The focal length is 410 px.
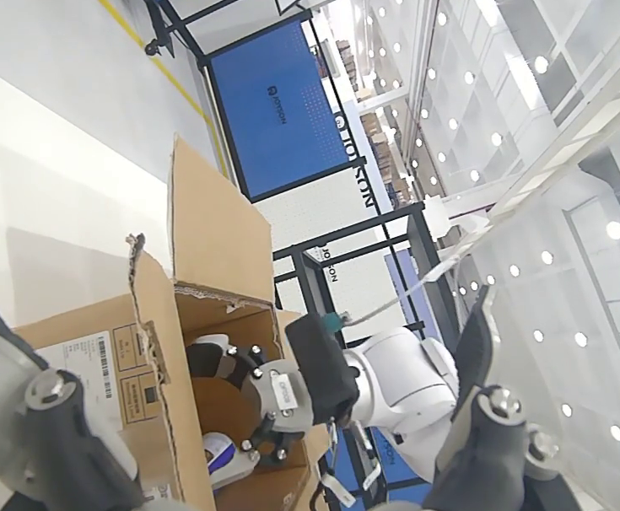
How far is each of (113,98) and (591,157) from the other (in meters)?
4.978

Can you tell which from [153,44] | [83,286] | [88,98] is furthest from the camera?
[153,44]

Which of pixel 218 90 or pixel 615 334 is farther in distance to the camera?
pixel 615 334

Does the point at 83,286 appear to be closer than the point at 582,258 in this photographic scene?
Yes

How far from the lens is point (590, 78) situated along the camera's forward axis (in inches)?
161.50

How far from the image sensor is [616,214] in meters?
4.495

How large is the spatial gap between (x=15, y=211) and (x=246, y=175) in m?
3.268

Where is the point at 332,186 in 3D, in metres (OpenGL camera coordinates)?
(0.186, 0.568, -3.400)

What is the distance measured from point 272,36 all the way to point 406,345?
12.655 feet

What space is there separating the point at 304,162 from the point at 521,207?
3.582m

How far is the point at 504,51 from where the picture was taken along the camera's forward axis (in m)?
4.626

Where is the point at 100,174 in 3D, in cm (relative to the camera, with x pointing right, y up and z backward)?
(-28.2, 10.9, -52.9)

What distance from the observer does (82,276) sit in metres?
0.430

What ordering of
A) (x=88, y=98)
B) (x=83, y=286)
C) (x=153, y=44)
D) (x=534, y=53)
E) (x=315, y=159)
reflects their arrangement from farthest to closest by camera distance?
(x=534, y=53), (x=315, y=159), (x=153, y=44), (x=88, y=98), (x=83, y=286)

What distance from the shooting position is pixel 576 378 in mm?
5320

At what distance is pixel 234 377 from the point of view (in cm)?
37.8

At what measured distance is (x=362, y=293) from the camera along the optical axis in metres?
3.175

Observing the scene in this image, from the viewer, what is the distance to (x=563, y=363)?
5.463 m

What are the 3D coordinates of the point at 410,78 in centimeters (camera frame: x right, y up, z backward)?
(130.9, 230.7, -540.8)

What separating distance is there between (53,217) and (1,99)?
0.128 metres

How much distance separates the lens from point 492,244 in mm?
6066

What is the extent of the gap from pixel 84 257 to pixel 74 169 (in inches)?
4.59

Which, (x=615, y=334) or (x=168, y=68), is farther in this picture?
(x=615, y=334)
